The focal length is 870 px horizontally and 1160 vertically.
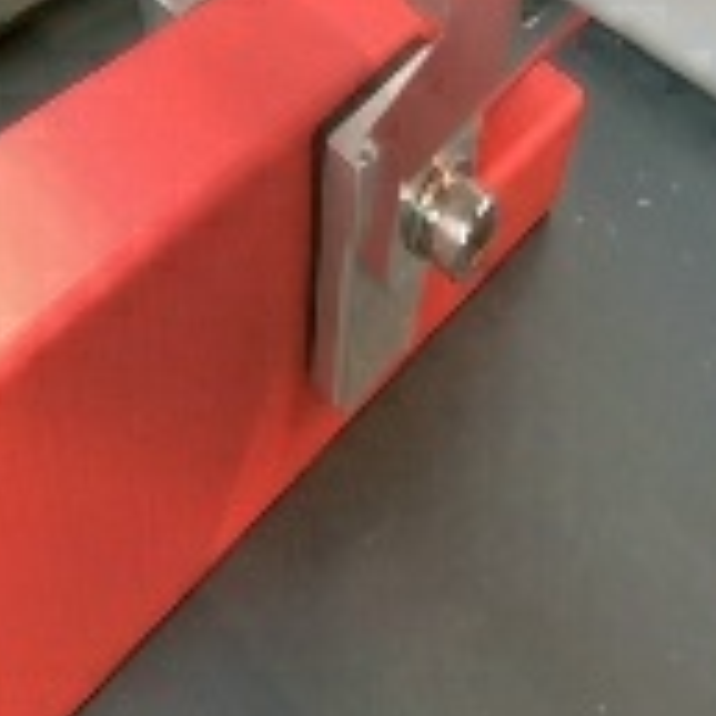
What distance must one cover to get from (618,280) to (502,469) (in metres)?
0.053

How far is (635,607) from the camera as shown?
0.155m

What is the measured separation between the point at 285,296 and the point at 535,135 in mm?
76

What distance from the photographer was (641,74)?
0.245m

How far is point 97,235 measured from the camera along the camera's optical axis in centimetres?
9.7

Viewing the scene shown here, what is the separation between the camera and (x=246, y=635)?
0.464 ft

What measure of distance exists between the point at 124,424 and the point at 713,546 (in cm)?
11.1

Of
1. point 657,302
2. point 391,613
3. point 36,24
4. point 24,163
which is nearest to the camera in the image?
point 24,163

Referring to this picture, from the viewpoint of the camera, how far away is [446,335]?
0.605 feet

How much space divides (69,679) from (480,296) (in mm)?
108

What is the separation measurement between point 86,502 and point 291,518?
0.052 meters

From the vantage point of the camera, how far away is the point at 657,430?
0.177 meters

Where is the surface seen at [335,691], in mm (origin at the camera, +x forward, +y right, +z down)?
(138, -4, 41)

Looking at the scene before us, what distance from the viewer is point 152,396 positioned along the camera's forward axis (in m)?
0.112

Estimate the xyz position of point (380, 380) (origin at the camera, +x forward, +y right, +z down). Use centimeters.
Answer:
(15.8, 0.4, 0.3)

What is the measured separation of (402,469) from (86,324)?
0.268 ft

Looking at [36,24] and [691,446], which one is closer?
[691,446]

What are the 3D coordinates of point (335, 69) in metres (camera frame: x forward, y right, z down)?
(0.125, -0.003, -0.030)

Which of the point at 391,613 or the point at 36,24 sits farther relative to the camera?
the point at 36,24

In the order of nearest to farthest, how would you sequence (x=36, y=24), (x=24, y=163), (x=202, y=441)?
(x=24, y=163) < (x=202, y=441) < (x=36, y=24)

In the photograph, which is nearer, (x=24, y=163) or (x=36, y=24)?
(x=24, y=163)

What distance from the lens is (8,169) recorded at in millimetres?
104

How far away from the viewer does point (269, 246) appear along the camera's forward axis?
4.87 inches
